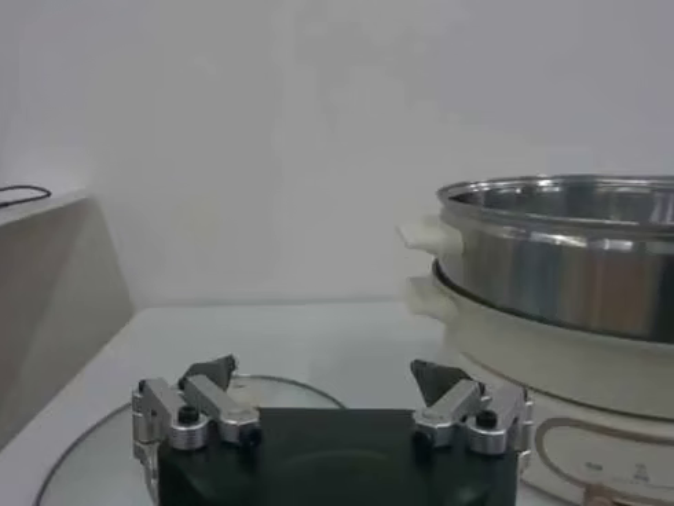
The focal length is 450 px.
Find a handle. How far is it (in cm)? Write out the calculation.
Position in the image: (429, 235)
Endpoints: (400, 236), (461, 236)
Size in pixels = 461 - 400 = 61 px
Physical size ≈ 5.1 cm
Depth = focal length × physical size / size in pixels = 450 × 5.1 / 61 = 37.6 cm
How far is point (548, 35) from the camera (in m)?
0.645
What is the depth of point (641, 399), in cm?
30.2
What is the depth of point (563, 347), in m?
0.316
